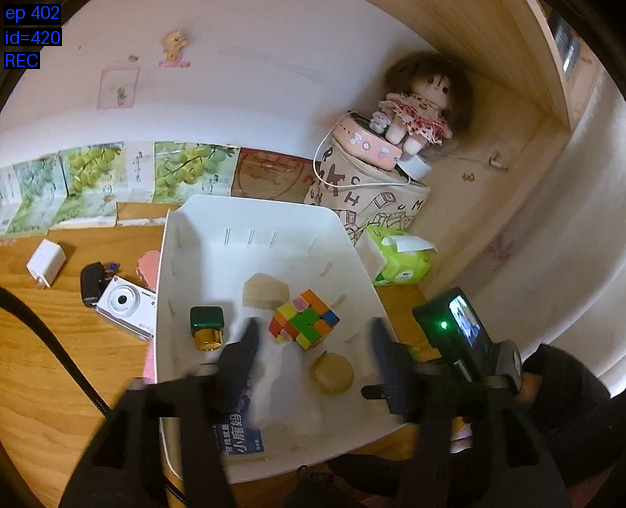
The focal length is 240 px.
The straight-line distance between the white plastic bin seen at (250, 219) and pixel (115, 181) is 29 centimetres.
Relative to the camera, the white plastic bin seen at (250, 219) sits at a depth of 33 centimetres.
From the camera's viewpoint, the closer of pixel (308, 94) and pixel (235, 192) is pixel (308, 94).
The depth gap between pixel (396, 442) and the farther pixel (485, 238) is 10 centimetres.
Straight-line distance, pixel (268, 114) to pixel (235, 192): 17 centimetres.
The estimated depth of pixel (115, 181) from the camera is 31 centimetres.
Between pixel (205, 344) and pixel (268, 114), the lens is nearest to pixel (205, 344).
